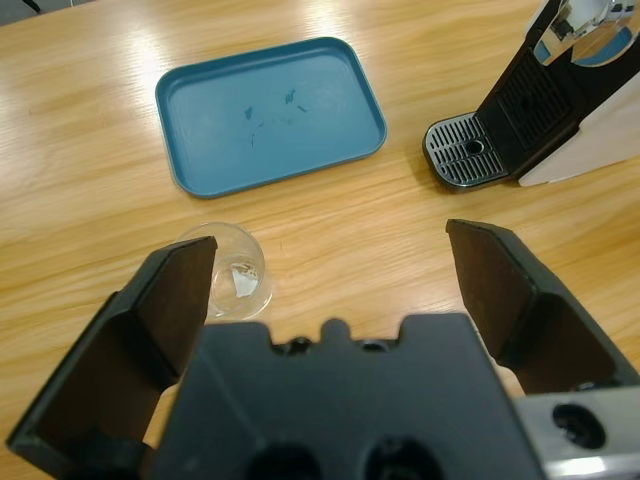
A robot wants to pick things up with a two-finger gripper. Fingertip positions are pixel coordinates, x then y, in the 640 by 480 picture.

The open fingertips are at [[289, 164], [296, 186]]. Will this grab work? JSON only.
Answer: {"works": true}

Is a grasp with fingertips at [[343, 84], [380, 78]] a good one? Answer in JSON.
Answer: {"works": true}

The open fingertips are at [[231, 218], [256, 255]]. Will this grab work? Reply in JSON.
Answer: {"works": false, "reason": "finger_hits_object"}

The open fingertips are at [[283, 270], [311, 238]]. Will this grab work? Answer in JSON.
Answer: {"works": false, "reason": "misses"}

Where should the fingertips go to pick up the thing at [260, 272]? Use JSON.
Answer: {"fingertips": [[236, 252], [260, 225]]}

